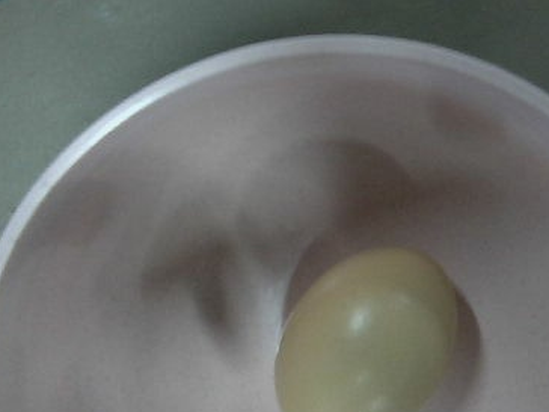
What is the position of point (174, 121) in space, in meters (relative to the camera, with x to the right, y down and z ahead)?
(-0.021, -0.018, 0.152)

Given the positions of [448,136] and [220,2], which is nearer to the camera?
[448,136]

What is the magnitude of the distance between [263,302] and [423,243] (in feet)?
0.162

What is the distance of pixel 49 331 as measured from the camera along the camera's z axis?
0.163 m

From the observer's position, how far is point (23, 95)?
20.0 cm

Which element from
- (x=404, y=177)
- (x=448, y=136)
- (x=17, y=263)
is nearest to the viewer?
(x=17, y=263)

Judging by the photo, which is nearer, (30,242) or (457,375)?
(30,242)

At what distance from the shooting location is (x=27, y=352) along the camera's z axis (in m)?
0.157

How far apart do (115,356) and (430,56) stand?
0.369 feet

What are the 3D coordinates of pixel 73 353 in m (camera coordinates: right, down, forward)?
(-0.049, 0.036, 0.173)

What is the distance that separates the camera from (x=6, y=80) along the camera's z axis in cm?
20.0

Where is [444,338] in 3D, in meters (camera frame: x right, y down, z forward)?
(0.043, 0.034, 0.174)

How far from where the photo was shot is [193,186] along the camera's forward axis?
0.182 meters

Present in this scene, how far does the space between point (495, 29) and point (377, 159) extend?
0.052 meters

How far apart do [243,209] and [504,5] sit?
0.093 m

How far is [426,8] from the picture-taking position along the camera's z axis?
7.67 inches

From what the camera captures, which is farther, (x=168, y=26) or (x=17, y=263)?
(x=168, y=26)

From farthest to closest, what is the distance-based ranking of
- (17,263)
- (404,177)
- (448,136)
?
1. (404,177)
2. (448,136)
3. (17,263)

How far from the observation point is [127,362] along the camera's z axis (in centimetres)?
19.1

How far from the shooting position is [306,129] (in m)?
0.180

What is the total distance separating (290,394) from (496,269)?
0.217 feet

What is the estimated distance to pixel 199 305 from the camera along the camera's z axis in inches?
7.94
